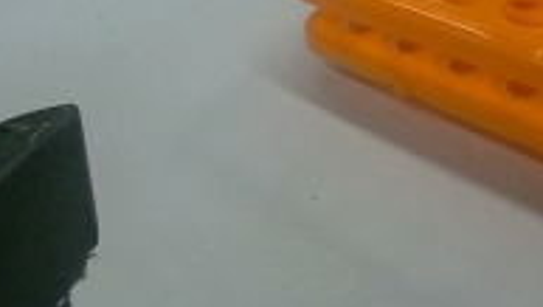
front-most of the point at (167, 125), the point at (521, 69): the point at (521, 69)
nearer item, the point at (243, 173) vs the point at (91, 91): the point at (243, 173)
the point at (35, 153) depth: 7.7 cm
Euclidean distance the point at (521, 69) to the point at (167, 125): 13.1 cm
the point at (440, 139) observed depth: 20.9 cm
